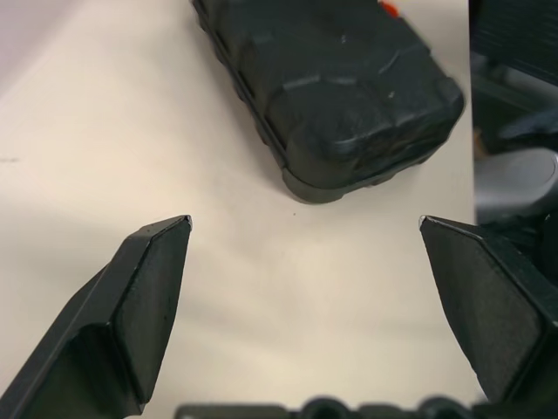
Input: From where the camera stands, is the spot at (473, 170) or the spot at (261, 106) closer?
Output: The spot at (261, 106).
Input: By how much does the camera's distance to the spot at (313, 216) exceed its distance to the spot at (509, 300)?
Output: Roughly 15.2 cm.
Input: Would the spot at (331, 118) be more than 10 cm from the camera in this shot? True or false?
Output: True.
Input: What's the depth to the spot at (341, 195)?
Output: Roughly 21.2 cm.
